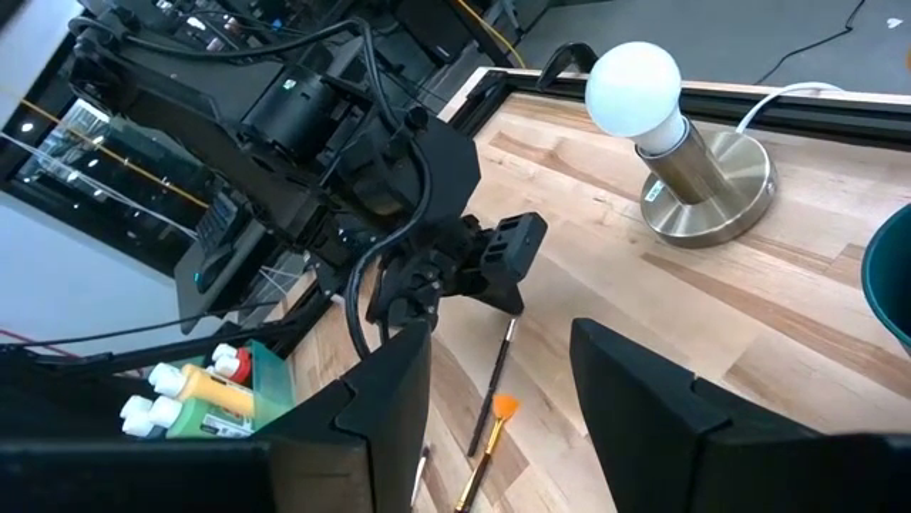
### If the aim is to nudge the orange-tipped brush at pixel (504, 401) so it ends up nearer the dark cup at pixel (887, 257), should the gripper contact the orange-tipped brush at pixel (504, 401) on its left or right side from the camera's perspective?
Left

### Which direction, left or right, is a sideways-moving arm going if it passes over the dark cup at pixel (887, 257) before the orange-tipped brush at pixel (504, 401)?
Left

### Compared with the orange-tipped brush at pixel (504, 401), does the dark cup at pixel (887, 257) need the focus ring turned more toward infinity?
No

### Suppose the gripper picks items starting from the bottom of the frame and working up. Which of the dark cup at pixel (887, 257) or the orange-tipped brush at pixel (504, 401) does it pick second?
The dark cup

